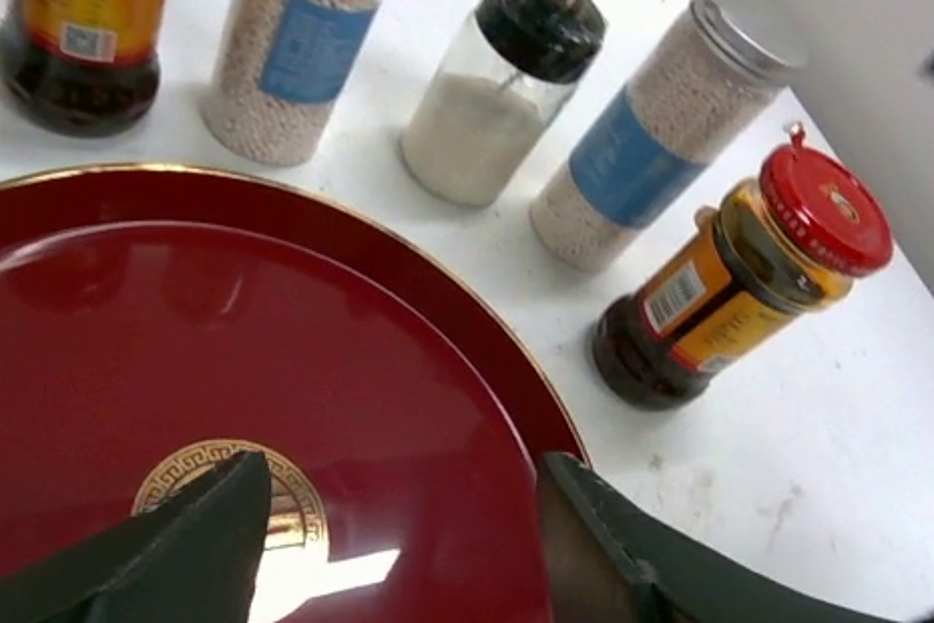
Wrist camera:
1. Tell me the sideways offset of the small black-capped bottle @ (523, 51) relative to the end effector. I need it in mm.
48 millimeters right
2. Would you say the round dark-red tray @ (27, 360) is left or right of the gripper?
Left
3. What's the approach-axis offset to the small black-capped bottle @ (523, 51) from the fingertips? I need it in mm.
Roughly 254 millimeters
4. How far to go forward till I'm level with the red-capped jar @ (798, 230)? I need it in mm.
Roughly 157 millimeters
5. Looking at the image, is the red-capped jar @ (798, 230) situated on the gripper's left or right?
Right
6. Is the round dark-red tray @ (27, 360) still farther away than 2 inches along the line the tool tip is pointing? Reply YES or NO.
YES
